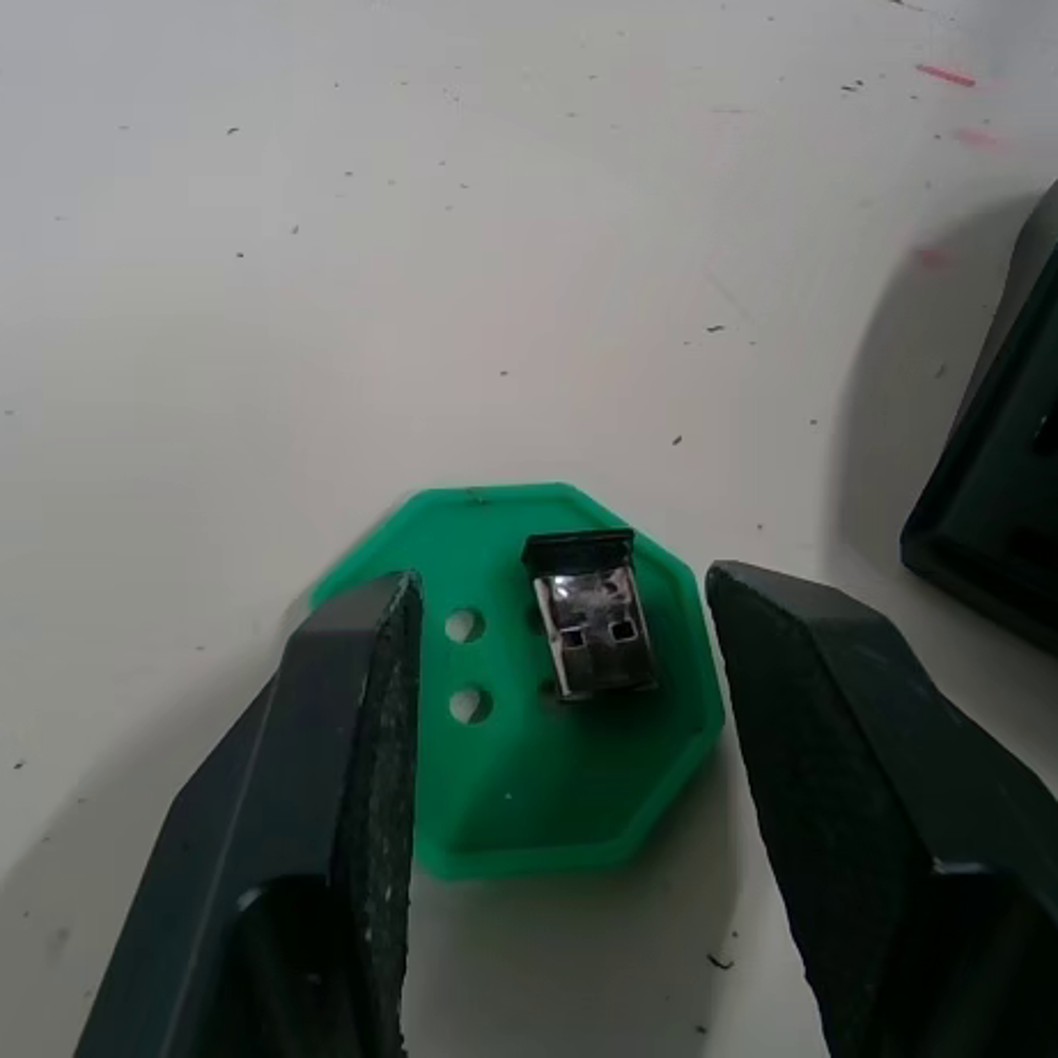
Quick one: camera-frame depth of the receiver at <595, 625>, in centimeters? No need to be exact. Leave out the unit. 10
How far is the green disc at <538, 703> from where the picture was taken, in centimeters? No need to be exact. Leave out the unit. 10
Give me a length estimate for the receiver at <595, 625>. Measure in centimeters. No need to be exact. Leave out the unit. 2
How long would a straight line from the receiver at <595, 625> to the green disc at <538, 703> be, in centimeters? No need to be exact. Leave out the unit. 1
